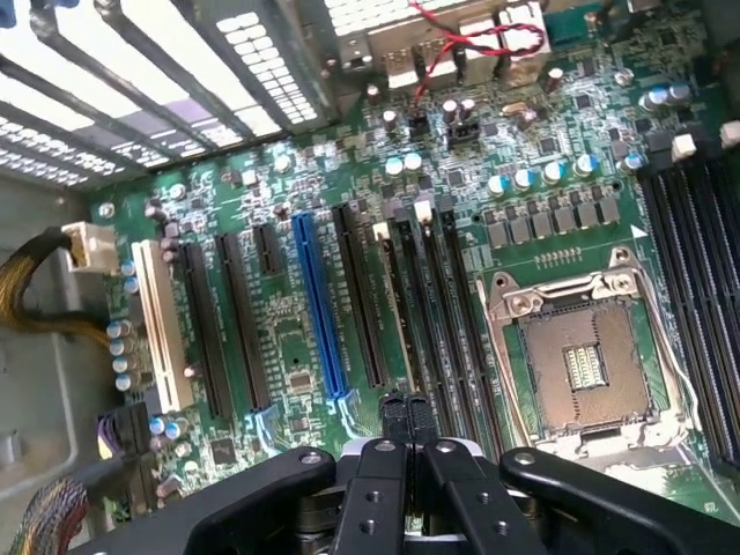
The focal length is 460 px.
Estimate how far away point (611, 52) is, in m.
0.22
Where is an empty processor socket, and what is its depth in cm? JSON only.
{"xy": [579, 365], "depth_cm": 21.2}
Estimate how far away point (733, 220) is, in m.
0.20
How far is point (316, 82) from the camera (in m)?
0.19
